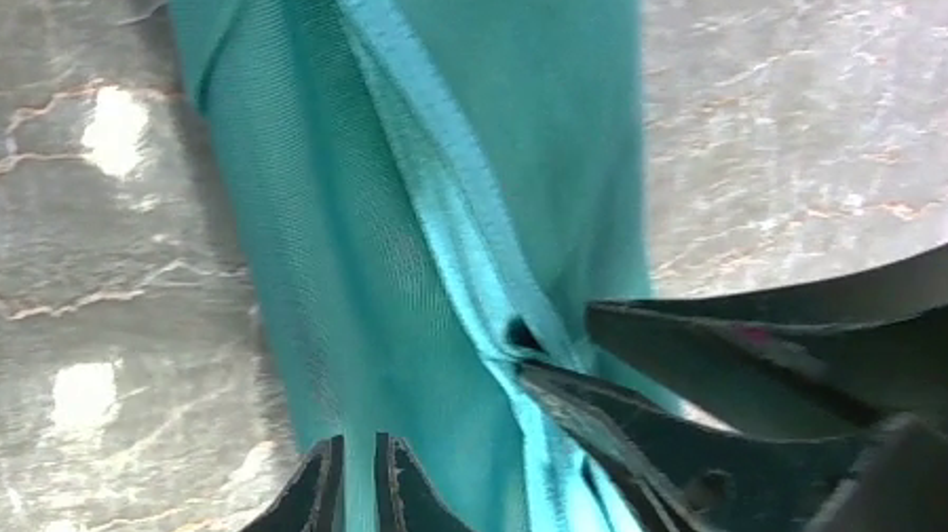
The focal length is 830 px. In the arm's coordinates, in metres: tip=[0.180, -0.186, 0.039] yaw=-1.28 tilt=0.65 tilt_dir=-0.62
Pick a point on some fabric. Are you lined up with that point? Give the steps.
Fabric: pixel (408, 34)
Going straight down, the gripper lands at: (287, 390)
Offset right in the picture: about 0.027 m
Offset up in the picture: about 0.067 m
Picture right, in the arm's axes = (cos(yaw), sin(yaw)) = (cos(-1.28), sin(-1.28)) = (0.287, -0.958)
Picture up, in the arm's axes = (-sin(yaw), cos(yaw)) = (0.958, 0.287)
Move = offset right * picture right + offset up * picture up = 0.027 * (0.287, -0.958) + 0.067 * (0.958, 0.287) = (0.072, -0.007) m
Goal = tip + move = (0.180, -0.186) + (0.072, -0.007) = (0.252, -0.193) m
Distance to move = sqrt(0.072^2 + (-0.007)^2) = 0.072 m
Lined up (within 0.02 m)? 0.072 >= 0.02, so no
